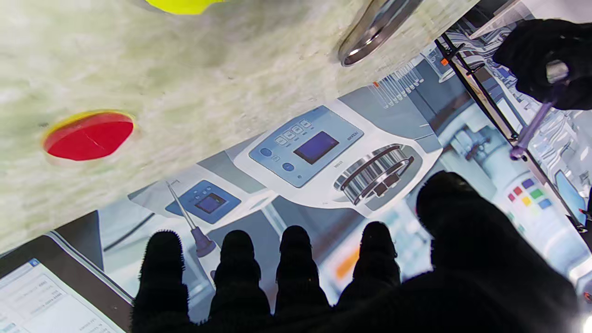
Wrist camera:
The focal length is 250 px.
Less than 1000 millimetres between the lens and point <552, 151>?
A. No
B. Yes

A

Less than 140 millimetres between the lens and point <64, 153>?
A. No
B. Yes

A

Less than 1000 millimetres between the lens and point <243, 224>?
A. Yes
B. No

A

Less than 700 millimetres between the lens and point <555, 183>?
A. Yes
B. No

B

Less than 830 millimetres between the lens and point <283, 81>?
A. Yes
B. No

A

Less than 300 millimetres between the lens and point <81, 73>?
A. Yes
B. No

A

